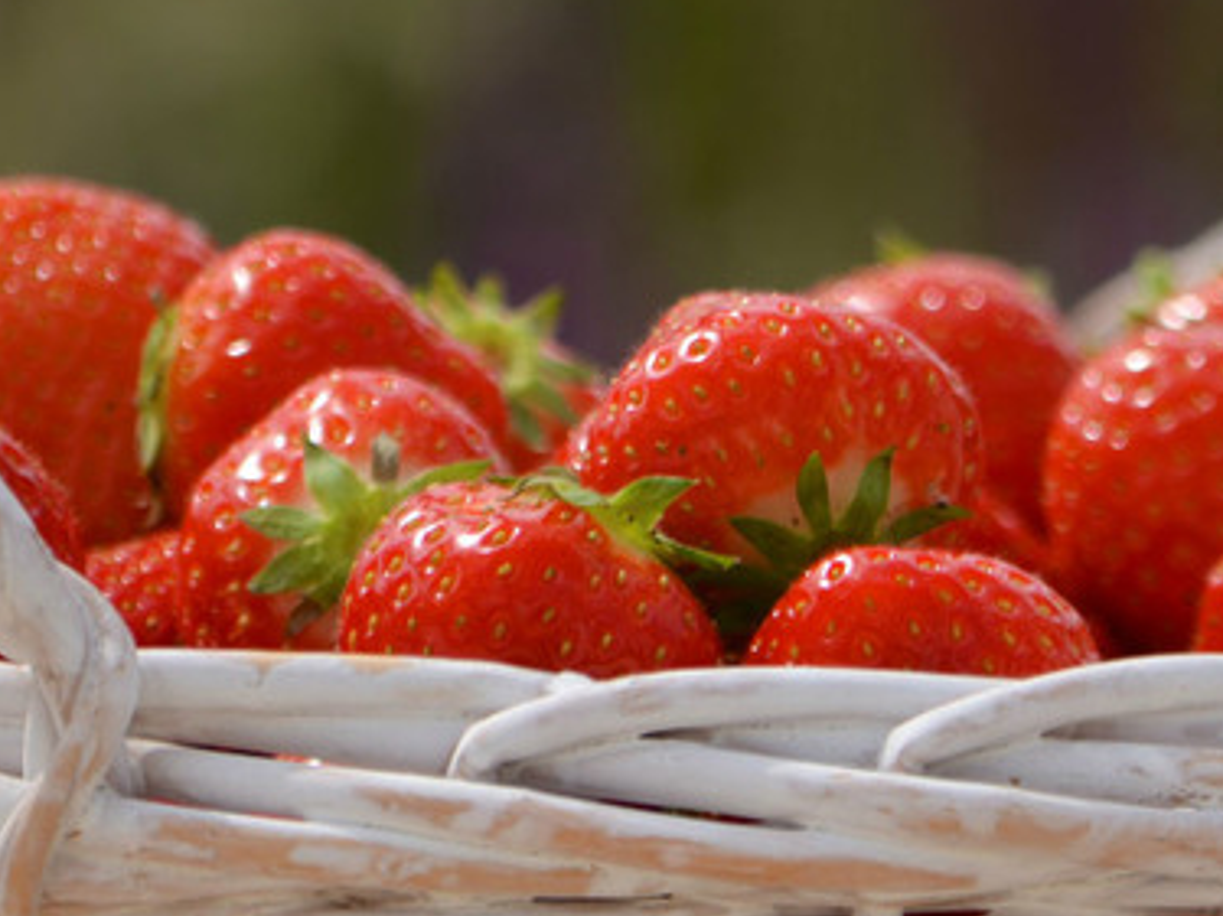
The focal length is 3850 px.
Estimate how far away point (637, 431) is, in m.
0.346
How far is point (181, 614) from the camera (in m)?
0.357
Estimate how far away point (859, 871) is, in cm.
29.1
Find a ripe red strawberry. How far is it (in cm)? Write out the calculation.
Location: (777, 415)
Edges: (582, 418), (976, 409)
Size in the image = sqrt((976 - 582)**2 + (418 - 409)**2) = 394 px
True size ~ 3.6 cm
Distance = focal length * true size / size in the image = 3850 * 3.6 / 394 = 35.2 cm
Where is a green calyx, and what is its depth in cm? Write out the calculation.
Location: (813, 542)
Edges: (706, 604), (947, 503)
Size in the image = sqrt((947 - 706)**2 + (604 - 503)**2) = 261 px
True size ~ 2.4 cm
Distance = focal length * true size / size in the image = 3850 * 2.4 / 261 = 35.4 cm
